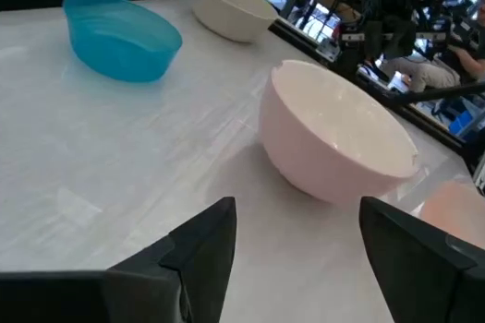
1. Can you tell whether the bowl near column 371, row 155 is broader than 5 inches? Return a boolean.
True
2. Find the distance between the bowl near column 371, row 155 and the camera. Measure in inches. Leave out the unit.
14.2
